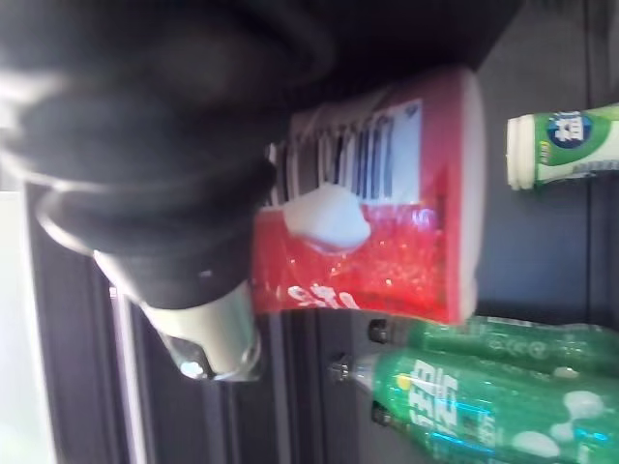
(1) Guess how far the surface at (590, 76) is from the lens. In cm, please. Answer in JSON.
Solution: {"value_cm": 27.6}
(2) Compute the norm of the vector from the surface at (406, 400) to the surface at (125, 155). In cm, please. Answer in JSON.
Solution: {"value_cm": 24.8}
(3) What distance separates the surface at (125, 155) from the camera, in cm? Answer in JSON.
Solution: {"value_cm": 5.0}
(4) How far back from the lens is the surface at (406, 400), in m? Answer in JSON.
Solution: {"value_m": 0.225}
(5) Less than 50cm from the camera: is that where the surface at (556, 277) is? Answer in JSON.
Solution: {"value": true}
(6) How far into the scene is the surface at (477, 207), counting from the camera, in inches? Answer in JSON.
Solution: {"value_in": 3.0}
